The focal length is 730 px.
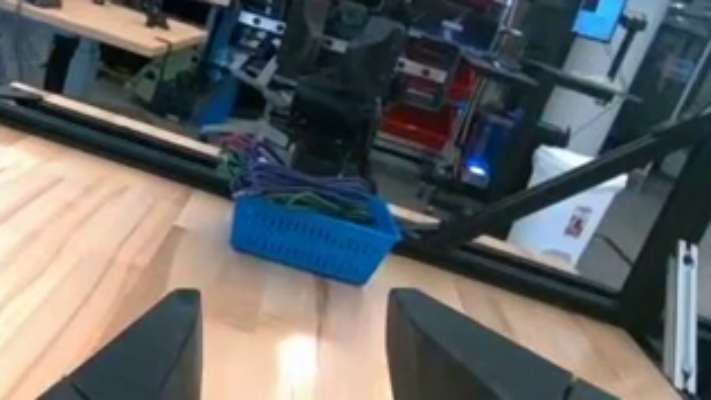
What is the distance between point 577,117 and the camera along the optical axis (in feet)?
14.363

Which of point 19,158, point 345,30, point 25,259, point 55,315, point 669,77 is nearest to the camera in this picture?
point 55,315

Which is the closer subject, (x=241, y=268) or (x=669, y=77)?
(x=241, y=268)

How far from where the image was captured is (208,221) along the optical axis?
0.670 meters

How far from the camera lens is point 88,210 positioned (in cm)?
59.7

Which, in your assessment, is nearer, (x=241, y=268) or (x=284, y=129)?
(x=241, y=268)

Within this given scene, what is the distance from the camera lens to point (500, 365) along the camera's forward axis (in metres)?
0.083

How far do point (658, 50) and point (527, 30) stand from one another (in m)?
1.158

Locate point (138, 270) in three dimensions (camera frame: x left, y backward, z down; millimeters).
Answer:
(162, -525, 53)

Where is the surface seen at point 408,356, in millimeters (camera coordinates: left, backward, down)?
(-6, -99, 21)

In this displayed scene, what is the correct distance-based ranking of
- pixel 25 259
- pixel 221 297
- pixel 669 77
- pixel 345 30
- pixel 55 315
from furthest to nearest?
pixel 669 77
pixel 345 30
pixel 221 297
pixel 25 259
pixel 55 315

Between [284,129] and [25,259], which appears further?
[284,129]

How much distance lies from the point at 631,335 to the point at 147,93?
5.637 ft

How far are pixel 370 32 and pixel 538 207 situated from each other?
29.6cm

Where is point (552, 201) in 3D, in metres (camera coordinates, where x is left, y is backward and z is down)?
(-0.191, -0.769, 0.001)

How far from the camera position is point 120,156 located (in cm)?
73.9

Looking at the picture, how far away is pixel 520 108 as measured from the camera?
4.082 metres

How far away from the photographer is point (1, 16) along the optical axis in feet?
6.356

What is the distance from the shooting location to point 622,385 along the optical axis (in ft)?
2.187

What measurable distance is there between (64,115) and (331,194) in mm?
338

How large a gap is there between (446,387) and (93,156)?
2.296ft

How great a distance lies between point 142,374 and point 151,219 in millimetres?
575

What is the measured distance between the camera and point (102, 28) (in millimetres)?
1861
